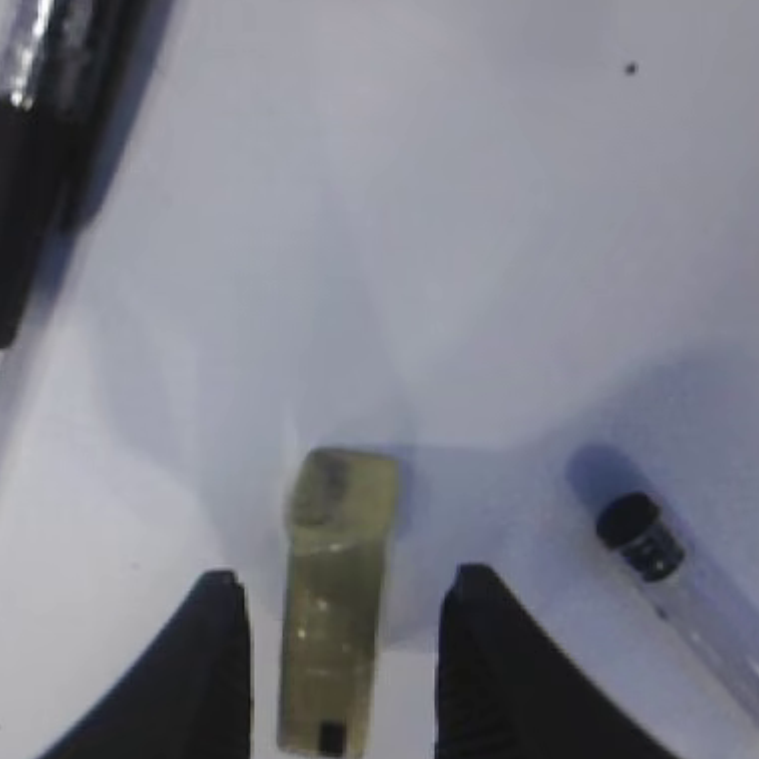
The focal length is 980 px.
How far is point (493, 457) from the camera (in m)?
0.127
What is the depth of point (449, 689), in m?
0.107
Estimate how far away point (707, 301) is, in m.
0.117
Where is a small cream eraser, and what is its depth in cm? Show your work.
Position in the image: (339, 609)
Endpoints: (310, 756), (350, 448)
Apparent size = sqrt((350 - 310)^2 + (756 - 448)^2) = 311 px
True size ≈ 3.8 cm
Distance = focal length * true size / apparent size = 980 * 3.8 / 311 = 12.0 cm
